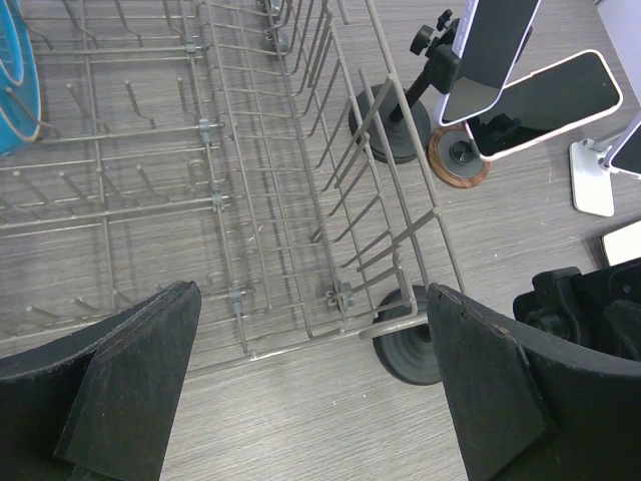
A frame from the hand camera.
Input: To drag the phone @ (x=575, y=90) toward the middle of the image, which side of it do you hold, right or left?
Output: left
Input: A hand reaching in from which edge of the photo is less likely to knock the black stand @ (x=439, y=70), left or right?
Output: left
